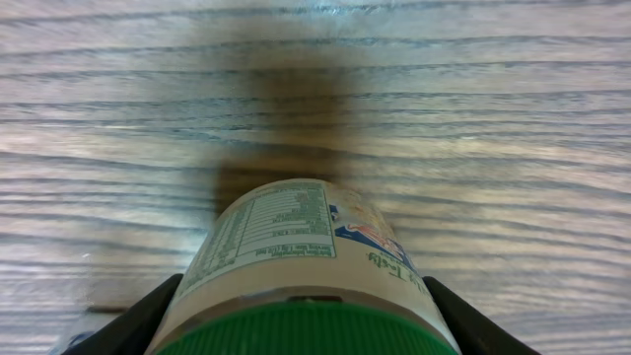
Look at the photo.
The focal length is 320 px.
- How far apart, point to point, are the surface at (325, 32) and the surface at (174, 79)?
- 4.9 cm
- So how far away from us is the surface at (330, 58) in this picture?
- 9.9 cm
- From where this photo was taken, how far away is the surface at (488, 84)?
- 10.4 cm
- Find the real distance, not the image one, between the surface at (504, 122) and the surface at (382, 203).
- 5.0 cm
